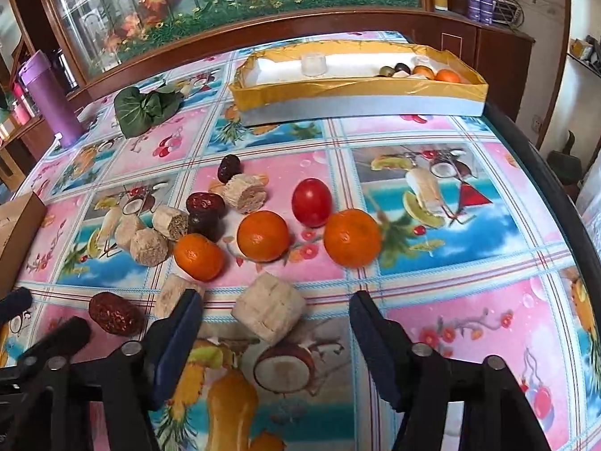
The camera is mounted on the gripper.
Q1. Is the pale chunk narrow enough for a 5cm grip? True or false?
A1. true

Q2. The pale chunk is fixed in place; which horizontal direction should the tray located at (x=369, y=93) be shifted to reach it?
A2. left

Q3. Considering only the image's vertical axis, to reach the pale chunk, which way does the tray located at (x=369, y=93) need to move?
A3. down

